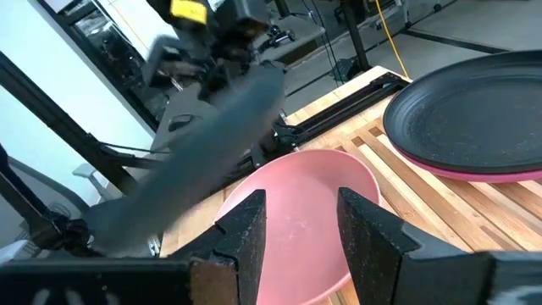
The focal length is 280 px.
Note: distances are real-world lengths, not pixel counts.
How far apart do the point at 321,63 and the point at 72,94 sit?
2.856 meters

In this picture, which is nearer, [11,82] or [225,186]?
[11,82]

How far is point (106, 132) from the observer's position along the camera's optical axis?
10.796ft

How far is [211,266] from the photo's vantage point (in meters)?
0.043

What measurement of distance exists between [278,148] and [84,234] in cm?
61.5

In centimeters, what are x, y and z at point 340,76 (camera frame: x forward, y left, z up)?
(275.4, -63.1, 76.5)

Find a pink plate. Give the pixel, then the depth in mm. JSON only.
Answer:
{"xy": [295, 222], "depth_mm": 318}

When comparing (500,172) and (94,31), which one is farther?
(94,31)

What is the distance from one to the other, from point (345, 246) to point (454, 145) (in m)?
0.237

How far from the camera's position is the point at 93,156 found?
25.20 inches

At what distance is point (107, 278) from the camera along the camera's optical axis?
0.035 metres

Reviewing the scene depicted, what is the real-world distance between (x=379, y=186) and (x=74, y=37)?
406.5 cm

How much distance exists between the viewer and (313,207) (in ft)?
1.055

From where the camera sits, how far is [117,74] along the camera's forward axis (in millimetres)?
3487

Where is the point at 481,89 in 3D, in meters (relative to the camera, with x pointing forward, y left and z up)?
(0.305, -0.229, 0.071)

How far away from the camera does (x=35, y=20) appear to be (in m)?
2.916

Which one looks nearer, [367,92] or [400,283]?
[400,283]

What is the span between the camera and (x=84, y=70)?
10.588ft
